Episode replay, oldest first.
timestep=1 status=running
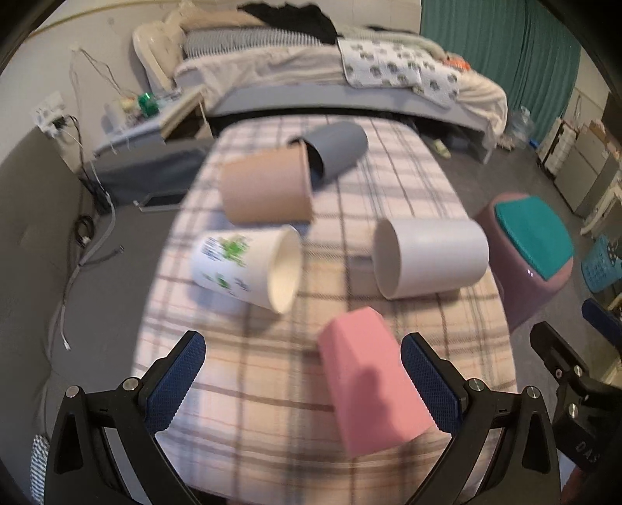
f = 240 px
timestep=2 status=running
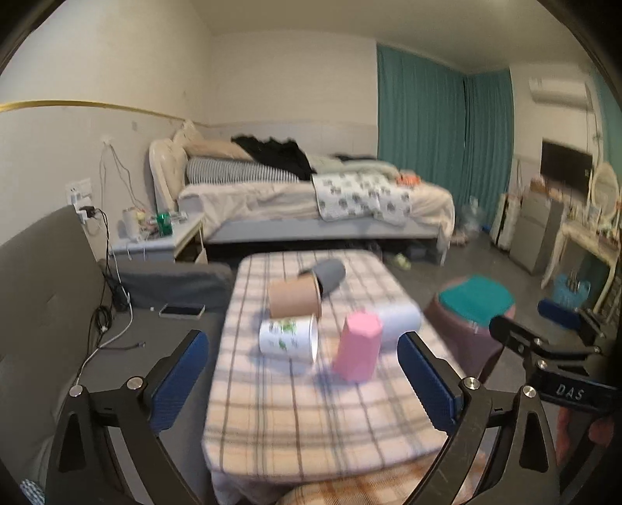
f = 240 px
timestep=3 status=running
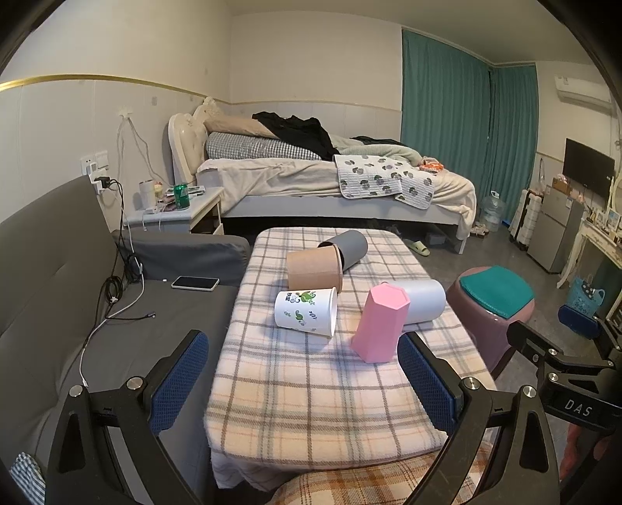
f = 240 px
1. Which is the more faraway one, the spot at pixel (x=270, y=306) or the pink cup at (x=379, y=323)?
When the spot at pixel (x=270, y=306) and the pink cup at (x=379, y=323) are compared by camera distance, the farther is the spot at pixel (x=270, y=306).
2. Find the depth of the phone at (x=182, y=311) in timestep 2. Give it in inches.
The z-distance from the camera to the phone at (x=182, y=311) in timestep 2 is 29.3 inches.
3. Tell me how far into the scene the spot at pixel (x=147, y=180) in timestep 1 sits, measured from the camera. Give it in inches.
The z-distance from the camera to the spot at pixel (x=147, y=180) in timestep 1 is 22.3 inches.
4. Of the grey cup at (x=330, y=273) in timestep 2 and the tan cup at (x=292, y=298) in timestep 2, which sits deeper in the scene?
As for the grey cup at (x=330, y=273) in timestep 2 and the tan cup at (x=292, y=298) in timestep 2, the farther away is the grey cup.
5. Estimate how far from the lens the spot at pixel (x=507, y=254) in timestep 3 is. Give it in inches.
The distance between the lens and the spot at pixel (x=507, y=254) in timestep 3 is 67.7 inches.
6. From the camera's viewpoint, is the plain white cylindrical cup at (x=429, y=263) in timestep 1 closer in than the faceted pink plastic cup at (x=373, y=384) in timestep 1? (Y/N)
N
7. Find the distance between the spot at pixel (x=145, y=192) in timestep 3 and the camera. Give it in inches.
The distance between the lens and the spot at pixel (x=145, y=192) in timestep 3 is 36.5 inches.
